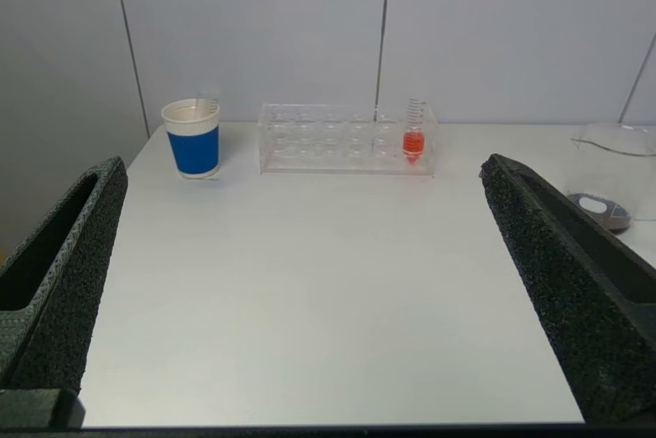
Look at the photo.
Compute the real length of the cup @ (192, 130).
About 11.1cm.

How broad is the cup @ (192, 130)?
About 6.5cm.

